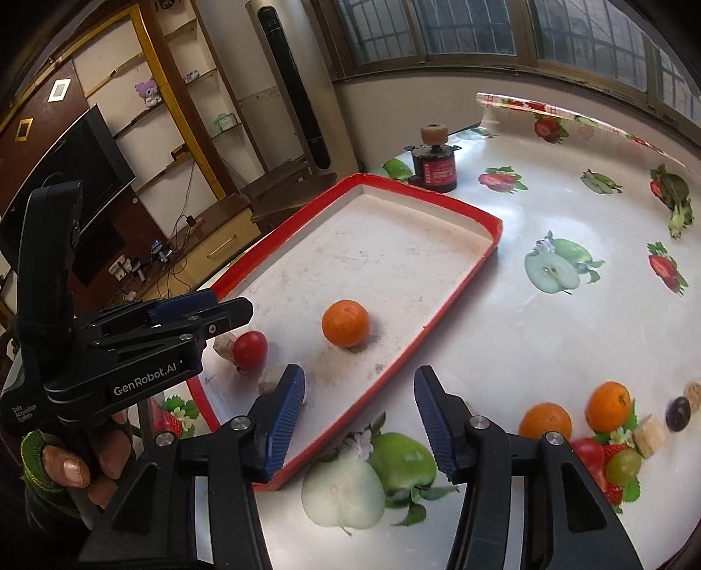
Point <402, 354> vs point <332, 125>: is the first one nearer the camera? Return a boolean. True
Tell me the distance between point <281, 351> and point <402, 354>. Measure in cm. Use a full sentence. The distance from point <281, 351> to point <402, 354> is 11.0 cm.
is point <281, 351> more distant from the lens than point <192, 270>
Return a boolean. False
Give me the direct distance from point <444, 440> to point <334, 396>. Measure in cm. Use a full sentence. As the crow flies, point <444, 440> to point <334, 396> is 12.7 cm.
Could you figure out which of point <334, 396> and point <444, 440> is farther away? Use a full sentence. Between point <334, 396> and point <444, 440>, the greater distance from the camera belongs to point <334, 396>.
